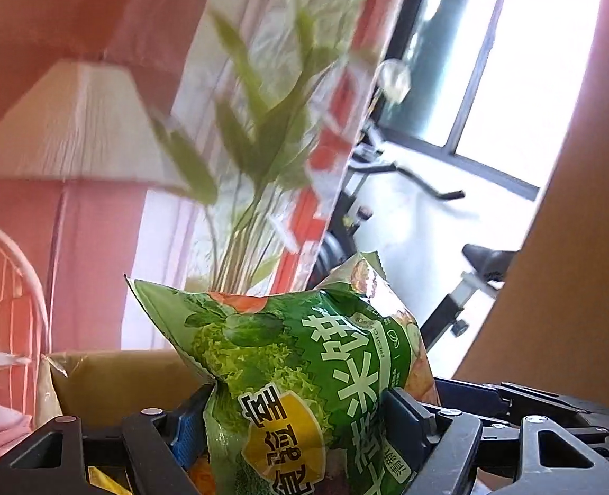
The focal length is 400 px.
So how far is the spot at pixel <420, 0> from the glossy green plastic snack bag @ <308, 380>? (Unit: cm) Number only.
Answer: 213.4
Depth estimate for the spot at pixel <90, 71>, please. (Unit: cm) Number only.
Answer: 31.9
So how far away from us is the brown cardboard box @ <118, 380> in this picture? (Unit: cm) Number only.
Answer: 26.9
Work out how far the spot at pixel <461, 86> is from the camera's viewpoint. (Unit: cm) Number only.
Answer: 154.2
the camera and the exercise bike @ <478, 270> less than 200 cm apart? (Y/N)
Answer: Y
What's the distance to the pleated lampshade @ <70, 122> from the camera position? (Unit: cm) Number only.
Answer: 32.6
